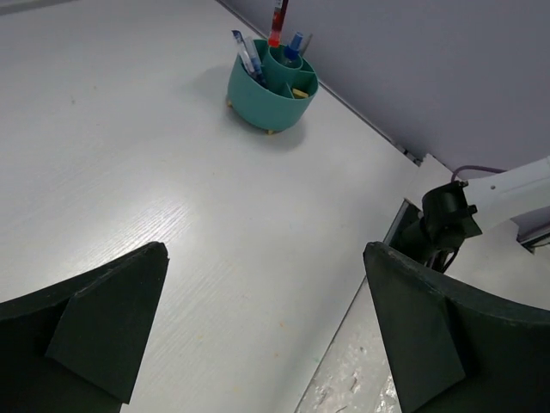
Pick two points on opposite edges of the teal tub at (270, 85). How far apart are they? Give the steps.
Real size ≈ 10.8 cm
Edge pixels: (249, 122), (282, 65)
Apparent size = sqrt((282 - 249)^2 + (122 - 65)^2) = 66 px
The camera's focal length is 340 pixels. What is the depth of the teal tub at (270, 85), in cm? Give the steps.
Distance = focal length * real size / apparent size = 340 * 10.8 / 66 = 55.6 cm
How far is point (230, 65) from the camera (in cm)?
67.6
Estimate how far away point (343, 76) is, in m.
0.80
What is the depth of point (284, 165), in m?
0.59
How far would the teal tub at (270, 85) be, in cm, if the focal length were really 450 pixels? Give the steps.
Distance = focal length * real size / apparent size = 450 * 10.8 / 66 = 73.6 cm
